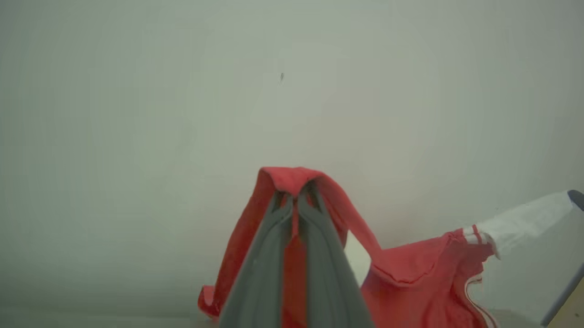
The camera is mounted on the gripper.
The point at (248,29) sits 0.247 m from the camera.
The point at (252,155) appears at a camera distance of 0.288 m.
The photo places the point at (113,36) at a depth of 0.213 m.
